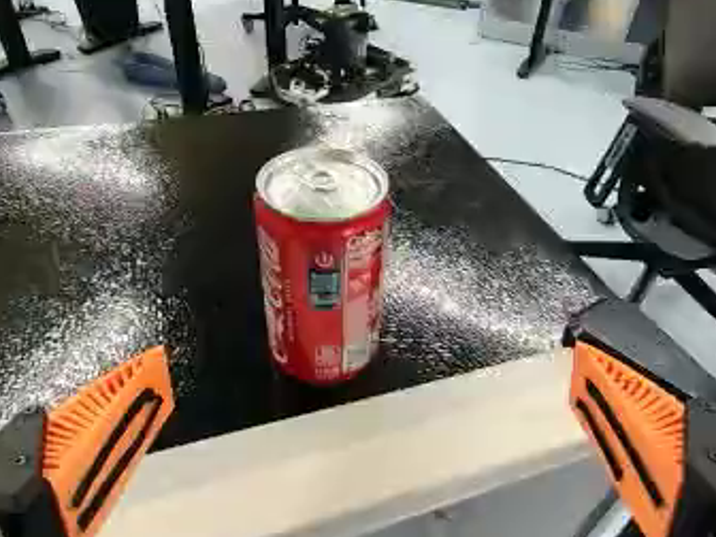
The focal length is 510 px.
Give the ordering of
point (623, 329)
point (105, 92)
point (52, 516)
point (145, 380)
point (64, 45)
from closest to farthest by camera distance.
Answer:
point (52, 516), point (145, 380), point (623, 329), point (105, 92), point (64, 45)

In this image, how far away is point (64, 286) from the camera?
0.958ft

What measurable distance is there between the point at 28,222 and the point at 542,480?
0.341 m

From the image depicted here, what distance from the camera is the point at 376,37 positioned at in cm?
328.0

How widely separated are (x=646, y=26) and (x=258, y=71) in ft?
7.331

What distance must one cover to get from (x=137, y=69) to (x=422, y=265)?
2709mm

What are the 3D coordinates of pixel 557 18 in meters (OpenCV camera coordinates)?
(1.226, -1.537, 3.028)

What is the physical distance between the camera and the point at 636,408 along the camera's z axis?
139 mm

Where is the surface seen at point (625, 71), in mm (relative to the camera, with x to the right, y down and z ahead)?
(1647, -1211, 3035)

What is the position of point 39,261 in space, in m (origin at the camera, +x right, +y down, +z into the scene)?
(-0.190, -0.004, 0.306)

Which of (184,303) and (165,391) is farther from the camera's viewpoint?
(184,303)

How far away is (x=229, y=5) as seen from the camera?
355.3cm

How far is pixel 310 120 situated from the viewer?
1.560ft

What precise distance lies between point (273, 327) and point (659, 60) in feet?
3.950

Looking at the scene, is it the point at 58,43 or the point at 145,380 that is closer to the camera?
the point at 145,380

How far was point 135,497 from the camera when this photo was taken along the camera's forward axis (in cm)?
20.6

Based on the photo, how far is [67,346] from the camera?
0.261 metres

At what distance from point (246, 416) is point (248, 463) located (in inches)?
0.94

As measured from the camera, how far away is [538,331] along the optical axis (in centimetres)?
28.7

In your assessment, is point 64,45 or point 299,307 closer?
point 299,307

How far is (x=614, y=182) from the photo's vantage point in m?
1.198

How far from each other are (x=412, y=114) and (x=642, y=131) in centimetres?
82.8

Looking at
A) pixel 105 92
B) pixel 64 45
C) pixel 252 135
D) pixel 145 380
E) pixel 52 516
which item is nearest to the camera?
pixel 52 516
